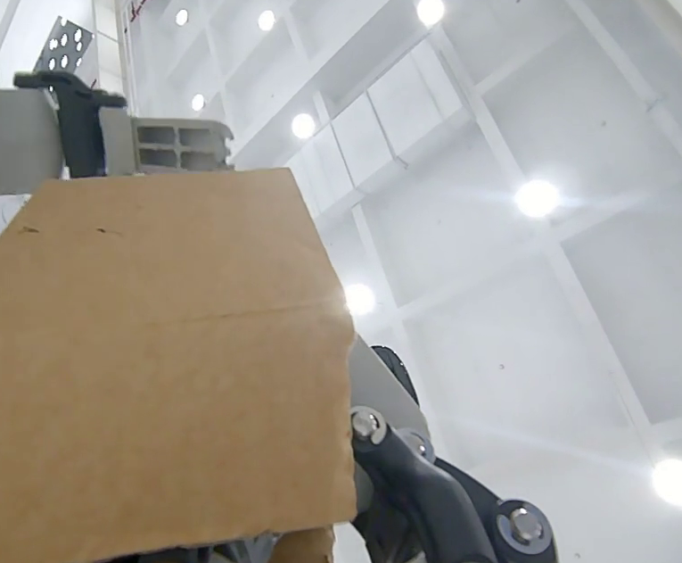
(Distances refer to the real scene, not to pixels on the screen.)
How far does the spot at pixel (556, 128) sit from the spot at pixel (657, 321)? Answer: Around 6.2 ft.
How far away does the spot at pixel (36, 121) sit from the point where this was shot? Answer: Around 0.5 ft.
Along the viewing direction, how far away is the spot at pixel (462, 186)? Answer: Around 14.7 ft.
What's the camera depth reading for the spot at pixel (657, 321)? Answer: Around 11.5 ft.
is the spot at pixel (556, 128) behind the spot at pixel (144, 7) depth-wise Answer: No.
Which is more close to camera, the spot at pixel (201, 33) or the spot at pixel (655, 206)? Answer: The spot at pixel (655, 206).
